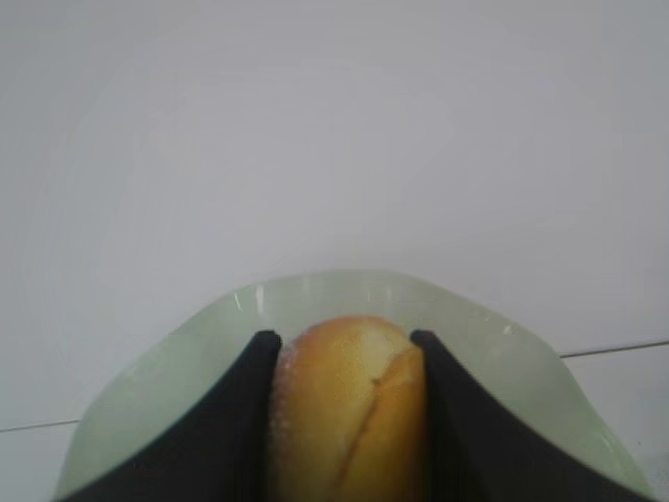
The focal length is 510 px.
The spot at pixel (401, 95) sits 0.45 meters from the camera.
Comparing the spot at pixel (166, 264) and the spot at pixel (73, 73), the smaller distance from the camera belongs to the spot at pixel (166, 264).
Seen from the camera, of the spot at pixel (514, 463) and the spot at pixel (118, 342) the further one is the spot at pixel (118, 342).
The spot at pixel (627, 477) has a depth from the camera of 0.23 meters.
